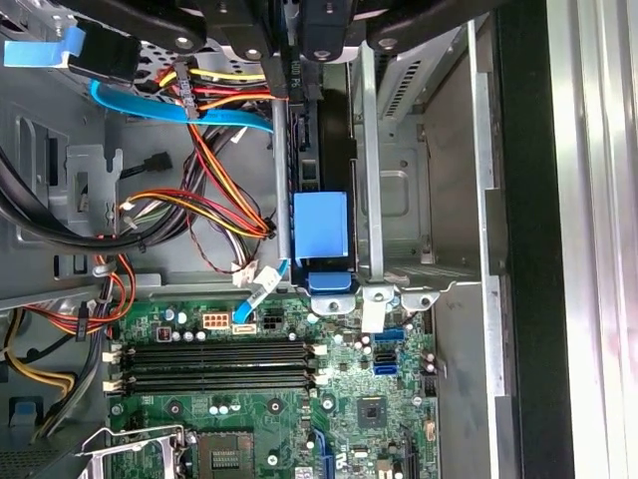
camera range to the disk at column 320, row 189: 16.1 centimeters
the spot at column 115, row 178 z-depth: 25.8 centimeters
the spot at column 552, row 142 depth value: 14.1 centimeters
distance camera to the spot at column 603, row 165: 31.7 centimeters
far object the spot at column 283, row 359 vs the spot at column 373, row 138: the spot at column 283, row 359
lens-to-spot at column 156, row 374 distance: 29.1 centimeters
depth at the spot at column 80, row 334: 26.2 centimeters
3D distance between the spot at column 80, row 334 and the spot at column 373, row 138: 23.4 centimeters
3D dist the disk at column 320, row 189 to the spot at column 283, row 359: 17.1 centimeters
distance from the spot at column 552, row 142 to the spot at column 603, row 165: 23.1 centimeters
